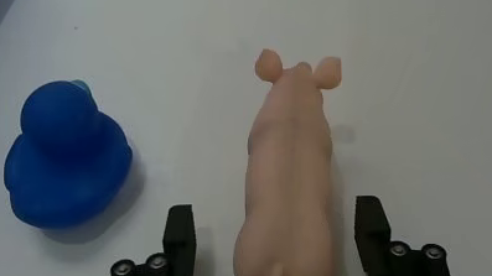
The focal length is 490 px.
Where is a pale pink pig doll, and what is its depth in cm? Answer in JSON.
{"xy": [283, 263], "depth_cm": 14.7}
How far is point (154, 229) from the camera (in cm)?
18.4
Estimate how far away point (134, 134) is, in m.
0.209
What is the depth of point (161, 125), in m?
0.211
